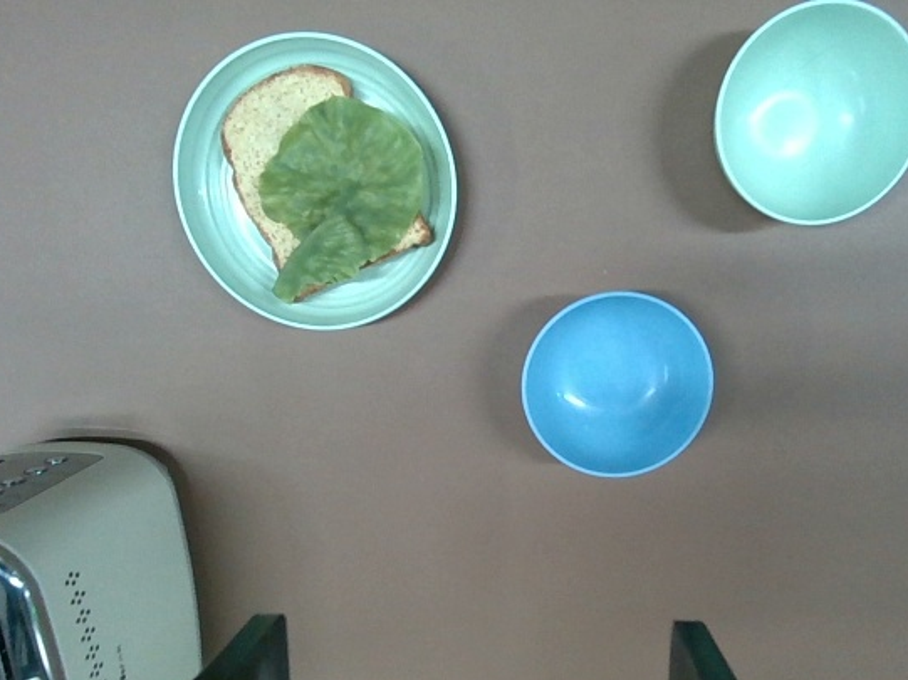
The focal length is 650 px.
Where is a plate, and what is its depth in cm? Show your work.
Pixel: (234, 252)
Endpoints: (173, 180), (455, 180)
Size in pixels = 455 - 173 = 282 px
True size ≈ 19.8 cm
Depth = focal length × true size / size in pixels = 650 × 19.8 / 282 = 45.6 cm
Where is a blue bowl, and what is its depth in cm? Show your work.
Pixel: (618, 370)
Endpoints: (522, 384), (712, 384)
Size in pixels = 712 - 522 = 190 px
True size ≈ 13.5 cm
Depth = focal length × true size / size in pixels = 650 × 13.5 / 190 = 46.2 cm
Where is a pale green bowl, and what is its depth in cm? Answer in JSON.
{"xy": [823, 104], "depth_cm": 45.0}
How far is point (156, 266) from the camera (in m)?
0.49
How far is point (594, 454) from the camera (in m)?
0.49
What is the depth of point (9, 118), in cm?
46.4
